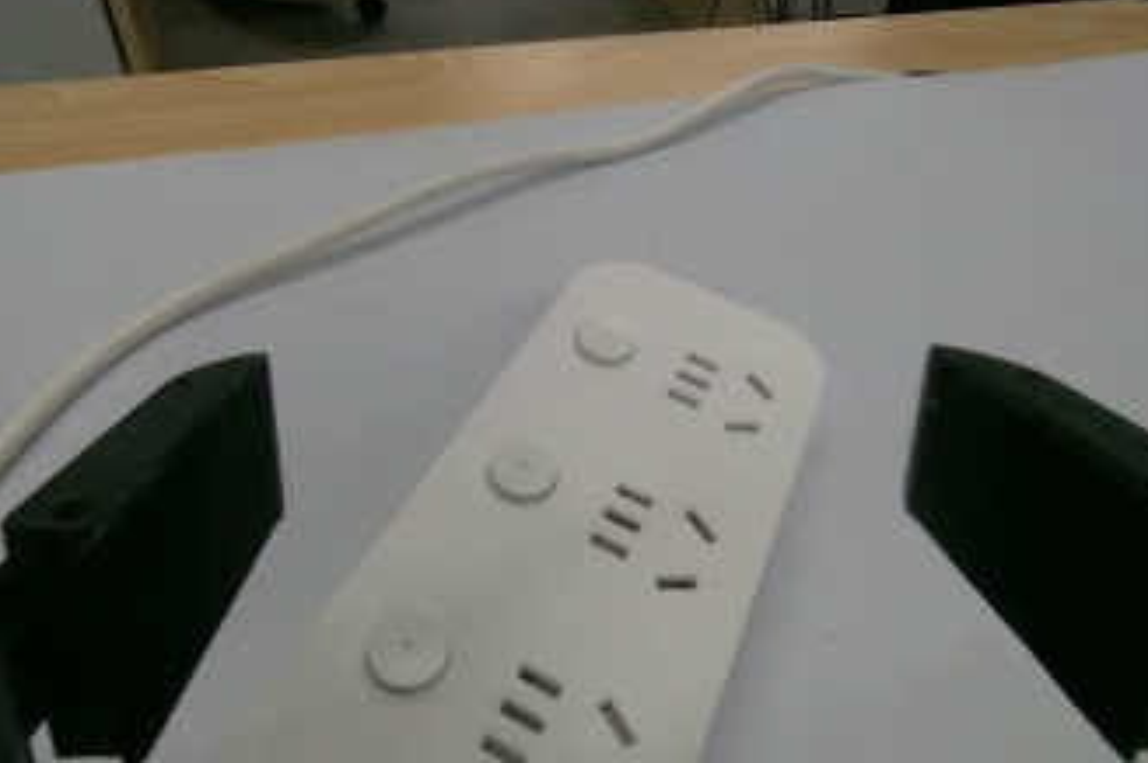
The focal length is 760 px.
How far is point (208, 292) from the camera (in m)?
0.217
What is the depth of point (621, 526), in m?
0.150
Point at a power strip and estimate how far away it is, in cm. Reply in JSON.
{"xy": [526, 631], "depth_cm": 13.4}
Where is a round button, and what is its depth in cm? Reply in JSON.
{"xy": [407, 642], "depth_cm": 12.9}
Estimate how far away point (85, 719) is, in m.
0.065
